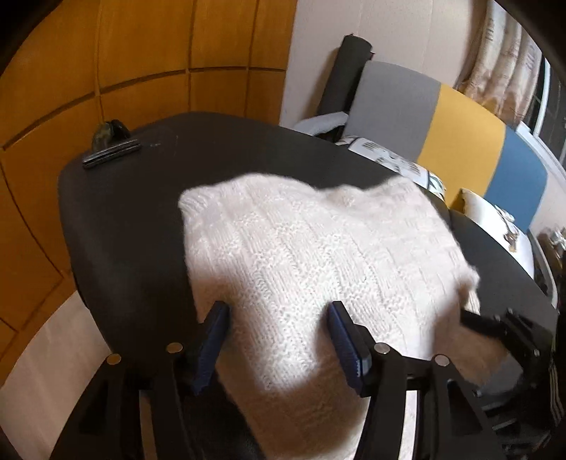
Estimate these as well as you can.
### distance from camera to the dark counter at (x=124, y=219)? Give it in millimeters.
around 229 mm

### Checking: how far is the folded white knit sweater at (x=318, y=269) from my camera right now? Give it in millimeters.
around 127 mm

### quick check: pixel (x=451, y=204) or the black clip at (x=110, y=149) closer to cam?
the black clip at (x=110, y=149)

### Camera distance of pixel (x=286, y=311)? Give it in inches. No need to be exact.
around 4 in

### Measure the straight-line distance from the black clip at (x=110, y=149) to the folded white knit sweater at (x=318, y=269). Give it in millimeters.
around 512 mm

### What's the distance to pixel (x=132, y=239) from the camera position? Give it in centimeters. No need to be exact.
around 21 cm

